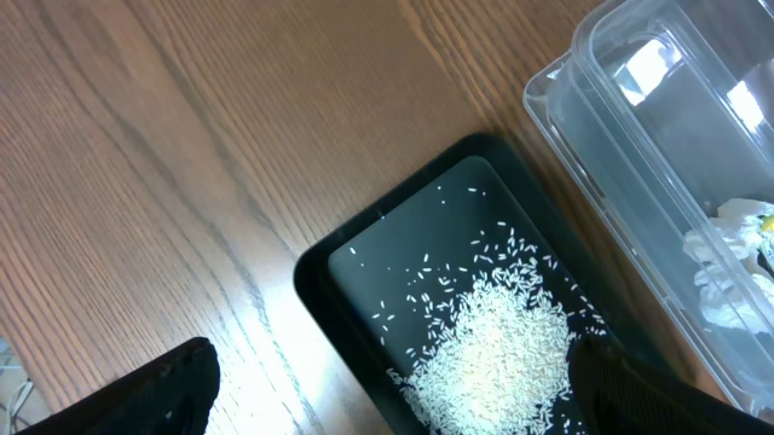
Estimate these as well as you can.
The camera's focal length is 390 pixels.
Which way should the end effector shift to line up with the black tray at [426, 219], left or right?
right

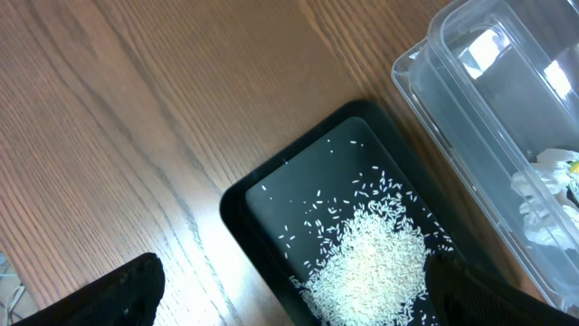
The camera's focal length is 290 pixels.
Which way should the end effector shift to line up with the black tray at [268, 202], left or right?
left

